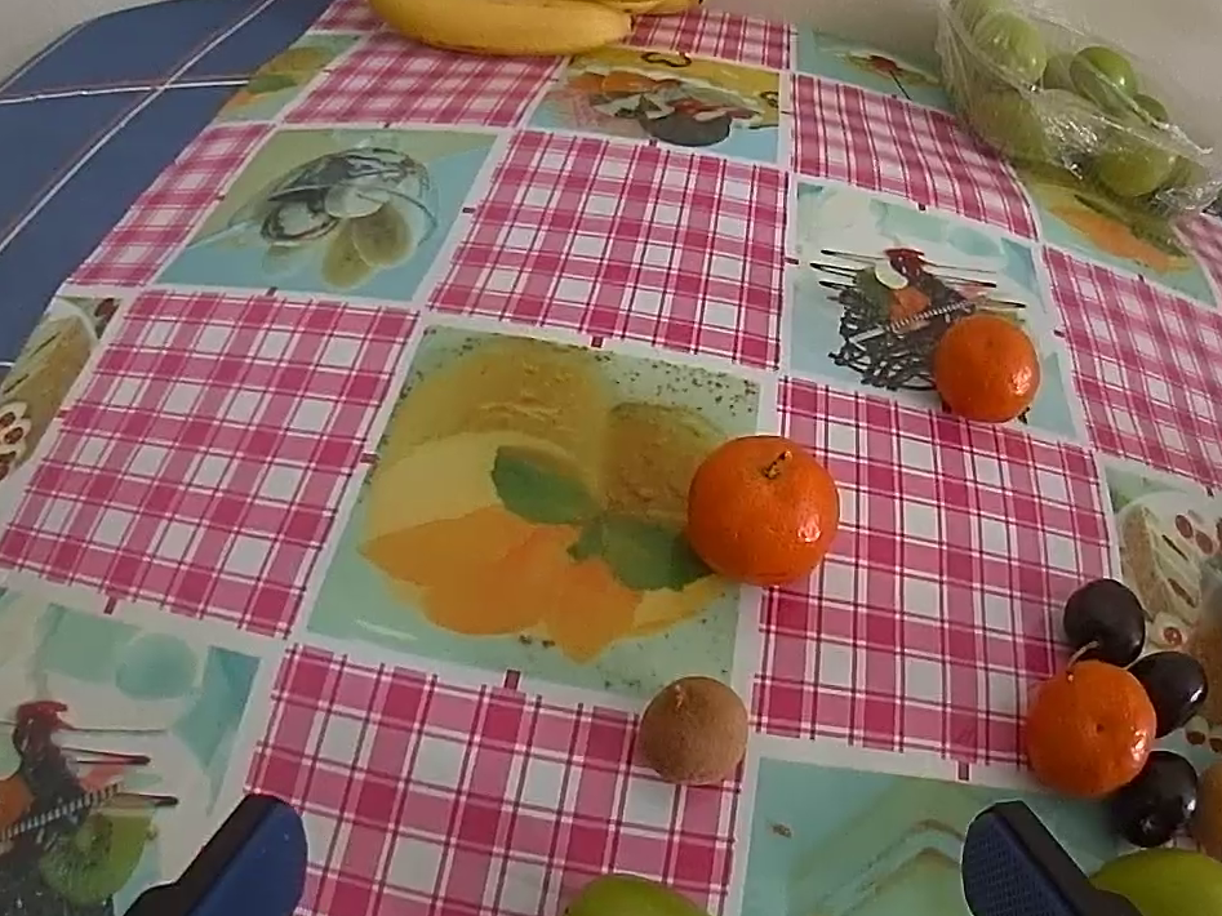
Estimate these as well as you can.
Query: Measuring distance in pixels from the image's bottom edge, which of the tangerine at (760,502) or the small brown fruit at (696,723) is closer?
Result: the small brown fruit
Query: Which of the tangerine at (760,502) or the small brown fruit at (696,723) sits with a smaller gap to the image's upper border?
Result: the tangerine
